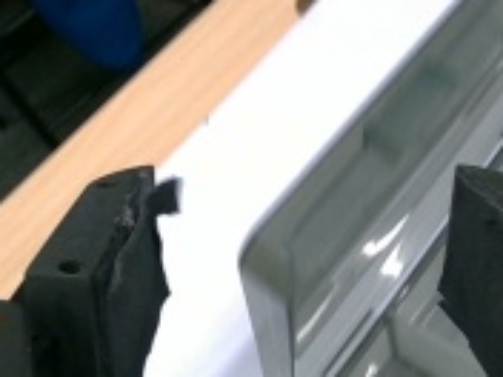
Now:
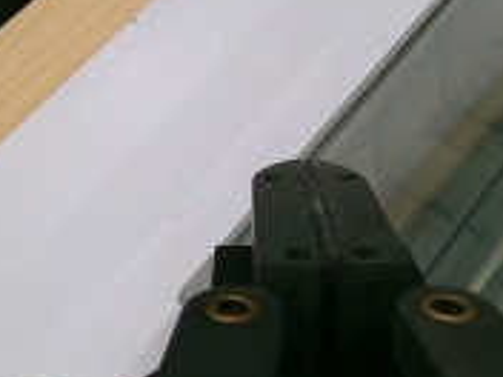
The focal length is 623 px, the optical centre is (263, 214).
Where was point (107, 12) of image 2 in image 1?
[178, 111]
